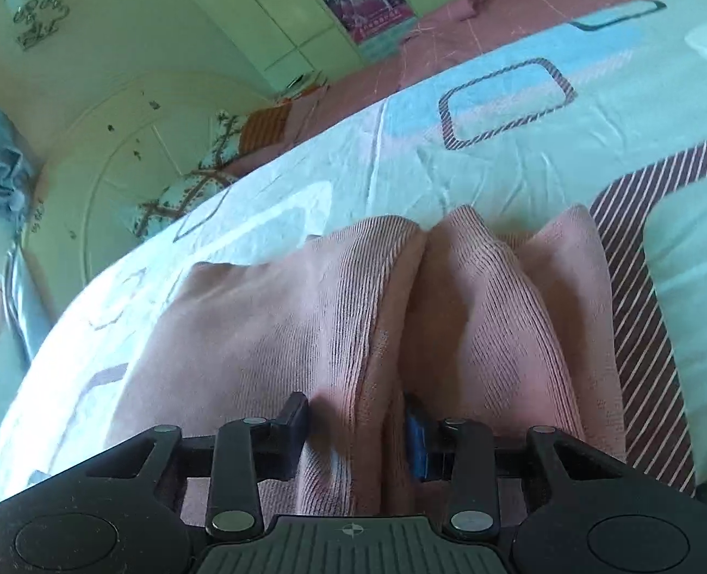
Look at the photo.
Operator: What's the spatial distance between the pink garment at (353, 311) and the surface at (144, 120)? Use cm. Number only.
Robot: 168.8
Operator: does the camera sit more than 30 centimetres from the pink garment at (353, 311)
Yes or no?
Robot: No.
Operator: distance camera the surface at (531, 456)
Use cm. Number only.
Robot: 7.5
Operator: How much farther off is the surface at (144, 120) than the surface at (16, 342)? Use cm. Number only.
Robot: 53.5
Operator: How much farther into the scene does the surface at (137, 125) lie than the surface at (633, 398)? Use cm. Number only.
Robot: 126.5
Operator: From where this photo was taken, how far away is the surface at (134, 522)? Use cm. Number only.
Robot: 4.9
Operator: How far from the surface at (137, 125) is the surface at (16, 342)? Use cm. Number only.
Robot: 95.8
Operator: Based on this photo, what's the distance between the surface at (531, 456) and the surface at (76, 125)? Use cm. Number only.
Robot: 161.7
